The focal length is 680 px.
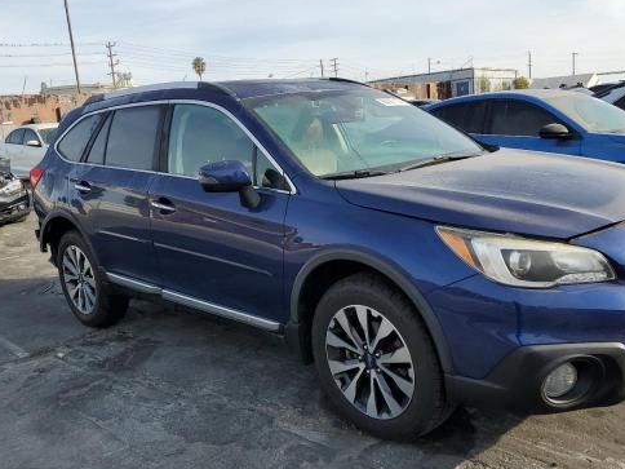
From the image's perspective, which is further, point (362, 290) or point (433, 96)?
point (433, 96)

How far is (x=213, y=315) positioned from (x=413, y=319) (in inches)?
58.9

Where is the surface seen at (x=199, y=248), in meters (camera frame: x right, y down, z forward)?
(-0.65, 0.08, 3.90)

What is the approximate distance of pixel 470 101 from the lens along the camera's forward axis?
7.56m

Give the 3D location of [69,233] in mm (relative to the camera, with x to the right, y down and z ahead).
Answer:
(-1894, -8, 5353)

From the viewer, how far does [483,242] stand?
2691 mm

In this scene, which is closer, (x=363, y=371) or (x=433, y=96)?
(x=363, y=371)

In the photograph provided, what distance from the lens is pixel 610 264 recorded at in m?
2.64

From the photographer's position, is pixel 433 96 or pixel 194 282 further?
pixel 433 96

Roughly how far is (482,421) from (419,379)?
62 centimetres

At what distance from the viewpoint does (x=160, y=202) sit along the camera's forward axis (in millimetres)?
4169

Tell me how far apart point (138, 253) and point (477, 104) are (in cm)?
453

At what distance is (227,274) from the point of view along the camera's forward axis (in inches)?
148

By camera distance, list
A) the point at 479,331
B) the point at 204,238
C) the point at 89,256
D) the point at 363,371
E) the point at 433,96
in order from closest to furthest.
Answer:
the point at 479,331 → the point at 363,371 → the point at 204,238 → the point at 89,256 → the point at 433,96

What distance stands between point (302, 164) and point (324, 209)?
1.21 feet

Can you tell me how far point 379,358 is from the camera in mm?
3083

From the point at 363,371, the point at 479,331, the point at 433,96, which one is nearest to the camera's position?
the point at 479,331

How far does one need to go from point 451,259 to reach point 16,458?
2348mm

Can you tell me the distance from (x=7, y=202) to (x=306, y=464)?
27.4 feet

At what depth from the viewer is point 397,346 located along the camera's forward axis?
9.87 feet

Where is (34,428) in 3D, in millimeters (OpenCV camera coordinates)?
(-1495, 1043, 3672)

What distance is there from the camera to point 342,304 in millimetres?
3153

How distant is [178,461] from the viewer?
3.20 metres
